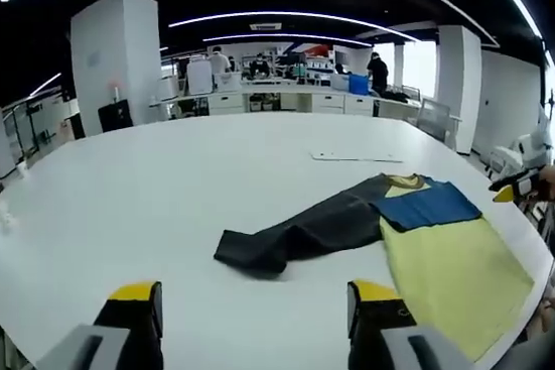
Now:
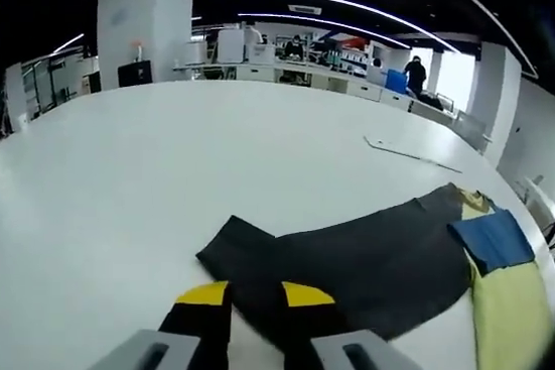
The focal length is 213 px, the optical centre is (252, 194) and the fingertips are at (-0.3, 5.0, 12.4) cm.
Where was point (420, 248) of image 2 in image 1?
[340, 221]
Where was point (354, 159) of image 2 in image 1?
[299, 172]
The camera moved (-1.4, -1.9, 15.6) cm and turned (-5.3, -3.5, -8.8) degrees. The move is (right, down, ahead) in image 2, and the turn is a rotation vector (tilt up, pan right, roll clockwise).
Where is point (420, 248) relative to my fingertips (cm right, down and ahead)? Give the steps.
Same point in image 1: (340, 221)
Lens distortion: too large to triangulate
Estimated depth ~ 16.0 cm
Right of the camera ~ 17.0 cm
Down from the camera ~ 5.5 cm
From the fingertips = (right, down, depth) - fingertips = (17.0, 5.5, 16.0) - (-0.3, 5.0, 12.4) = (17.3, 0.5, 3.6) cm
Between the fingers? no
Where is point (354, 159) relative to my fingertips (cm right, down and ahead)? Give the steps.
Same point in image 1: (299, 172)
Lens distortion: too large to triangulate
Estimated depth ~ 30.7 cm
Right of the camera ~ 16.1 cm
Down from the camera ~ -5.5 cm
From the fingertips = (right, down, depth) - fingertips = (16.1, -5.5, 30.7) - (-0.3, 5.0, 12.4) = (16.4, -10.5, 18.3) cm
Between the fingers? no
